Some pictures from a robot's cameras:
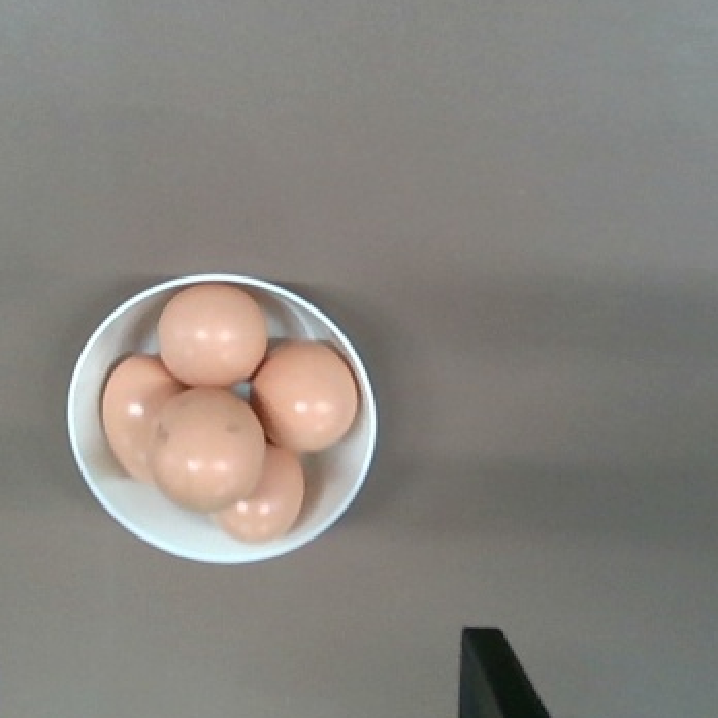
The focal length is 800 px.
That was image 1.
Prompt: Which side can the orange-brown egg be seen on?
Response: left

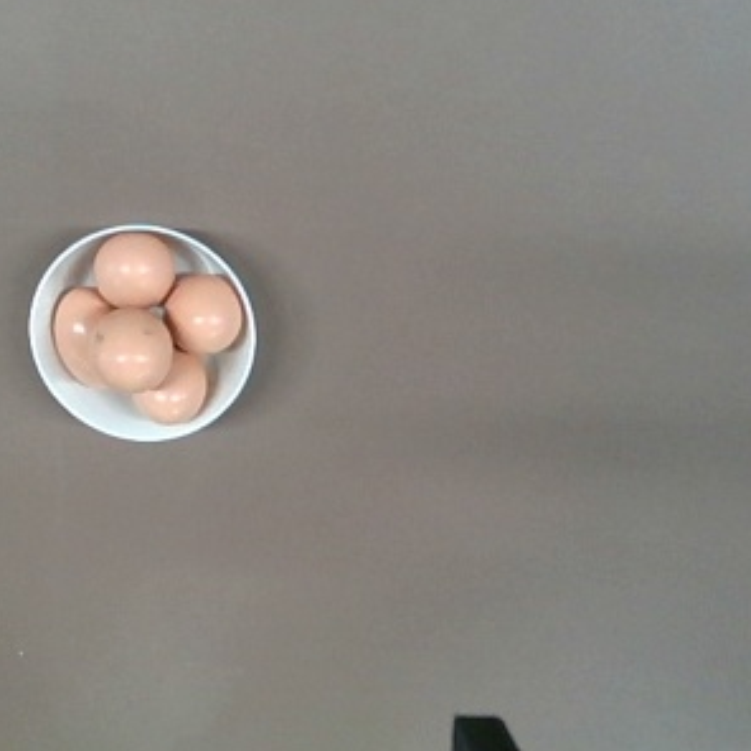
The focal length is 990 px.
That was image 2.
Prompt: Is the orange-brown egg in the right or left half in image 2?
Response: left

